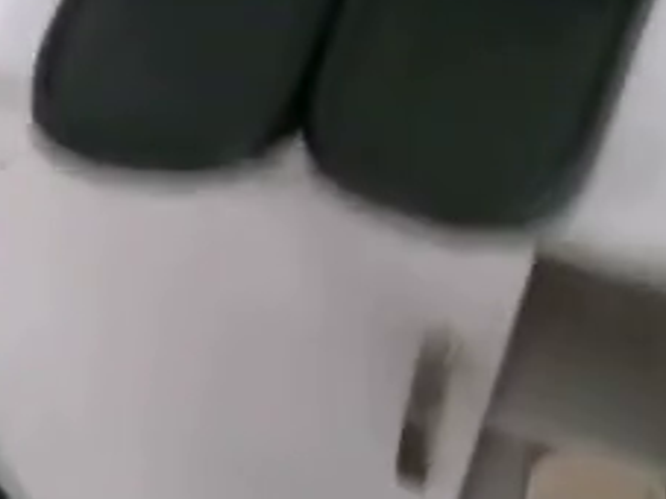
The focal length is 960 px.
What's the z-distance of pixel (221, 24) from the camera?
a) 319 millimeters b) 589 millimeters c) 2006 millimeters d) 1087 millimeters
a
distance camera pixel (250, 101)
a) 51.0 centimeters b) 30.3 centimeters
b
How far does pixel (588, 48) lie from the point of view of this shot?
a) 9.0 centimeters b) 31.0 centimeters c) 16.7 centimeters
b
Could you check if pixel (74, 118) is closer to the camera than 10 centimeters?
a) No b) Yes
a
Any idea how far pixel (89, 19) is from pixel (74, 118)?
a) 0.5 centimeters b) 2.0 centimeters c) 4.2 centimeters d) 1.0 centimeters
c
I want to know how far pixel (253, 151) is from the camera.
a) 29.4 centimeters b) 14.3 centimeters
a
